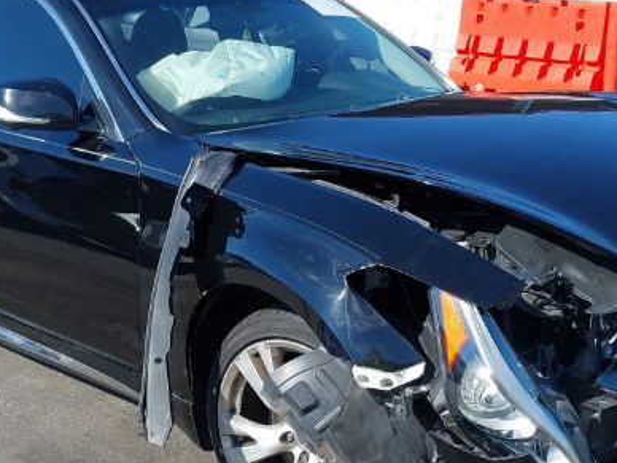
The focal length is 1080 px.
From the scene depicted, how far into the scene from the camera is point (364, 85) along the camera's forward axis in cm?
409

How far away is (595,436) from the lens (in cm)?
254

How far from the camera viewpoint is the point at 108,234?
11.3 feet

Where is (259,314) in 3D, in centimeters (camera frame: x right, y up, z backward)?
(-14, -23, -302)

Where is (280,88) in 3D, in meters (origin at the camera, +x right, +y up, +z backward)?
(-0.10, 0.51, -3.88)

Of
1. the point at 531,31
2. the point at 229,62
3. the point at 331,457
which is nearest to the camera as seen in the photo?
the point at 331,457

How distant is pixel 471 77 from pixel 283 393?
8562 mm

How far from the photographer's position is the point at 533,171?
2.93 m

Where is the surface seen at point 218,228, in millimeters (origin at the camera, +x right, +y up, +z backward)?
(-254, 8, -3058)

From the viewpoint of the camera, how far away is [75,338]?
3.67 metres

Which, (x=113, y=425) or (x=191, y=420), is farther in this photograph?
(x=113, y=425)

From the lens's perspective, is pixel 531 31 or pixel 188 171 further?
pixel 531 31

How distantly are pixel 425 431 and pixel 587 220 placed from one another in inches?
26.2

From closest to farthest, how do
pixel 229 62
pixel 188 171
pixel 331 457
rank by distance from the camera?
1. pixel 331 457
2. pixel 188 171
3. pixel 229 62

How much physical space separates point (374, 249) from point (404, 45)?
2176 millimetres

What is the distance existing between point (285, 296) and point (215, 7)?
5.26 ft

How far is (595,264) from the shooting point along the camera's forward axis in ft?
9.26

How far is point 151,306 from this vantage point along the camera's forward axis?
3148 millimetres

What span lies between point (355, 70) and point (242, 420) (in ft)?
5.19

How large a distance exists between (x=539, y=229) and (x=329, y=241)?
529 millimetres

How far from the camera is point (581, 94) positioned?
4.10 meters

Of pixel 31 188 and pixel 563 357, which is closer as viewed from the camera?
pixel 563 357

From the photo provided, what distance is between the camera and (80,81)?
3.66 metres
